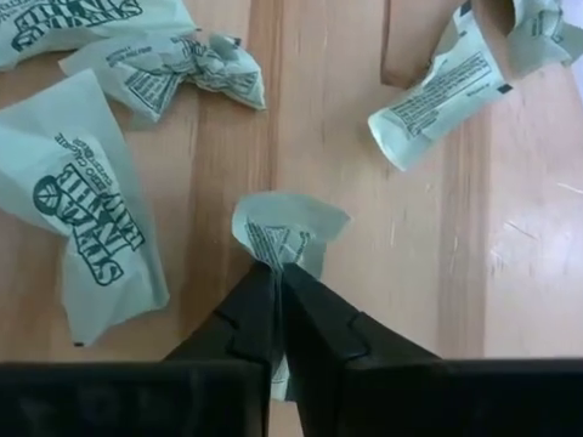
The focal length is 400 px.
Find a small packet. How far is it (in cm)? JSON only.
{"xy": [43, 153], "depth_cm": 8.6}
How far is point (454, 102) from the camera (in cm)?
12.4
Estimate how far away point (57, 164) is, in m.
0.088
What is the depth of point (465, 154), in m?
0.132
